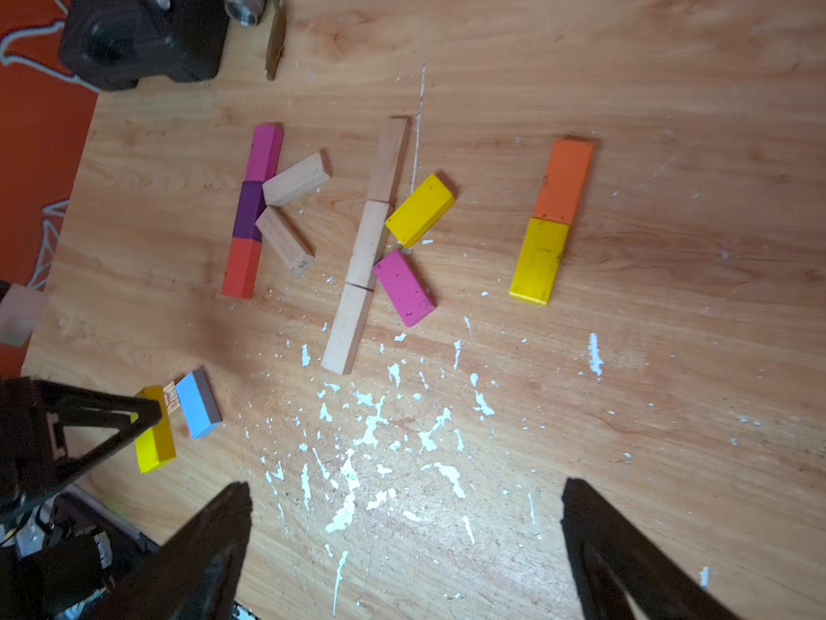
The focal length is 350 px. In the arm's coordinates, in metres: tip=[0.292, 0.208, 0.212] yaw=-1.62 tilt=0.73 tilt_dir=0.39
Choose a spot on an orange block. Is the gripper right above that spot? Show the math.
Orange block: pixel (564, 179)
Where the gripper would land: (497, 417)
Offset right in the image ≈ 0.060 m
Offset up in the image ≈ 0.170 m
Image right, in the arm's axes = (cos(yaw), sin(yaw)) = (cos(-1.62), sin(-1.62)) = (-0.049, -0.999)
Image up, in the arm's axes = (-sin(yaw), cos(yaw)) = (0.999, -0.049)
Move = offset right · image right + offset up · image up = 0.060 · (-0.049, -0.999) + 0.170 · (0.999, -0.049) = (0.167, -0.068) m
Goal = tip + move = (0.292, 0.208) + (0.167, -0.068) = (0.459, 0.140) m
Length of the move = √(0.167² + (-0.068)²) = 0.180 m
Lined up (within 0.02 m)? 0.180 ≥ 0.02, so no
